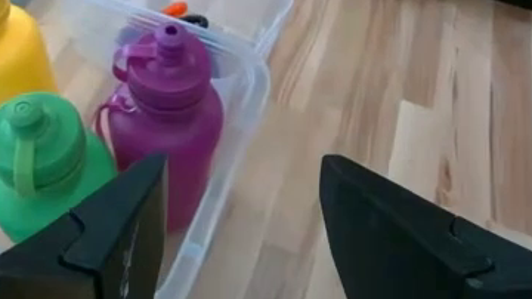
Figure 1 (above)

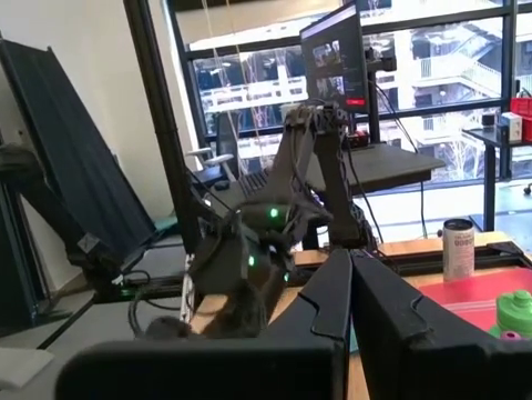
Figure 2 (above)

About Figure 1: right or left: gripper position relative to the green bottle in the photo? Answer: Right.
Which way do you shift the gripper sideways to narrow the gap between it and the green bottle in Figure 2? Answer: Right.
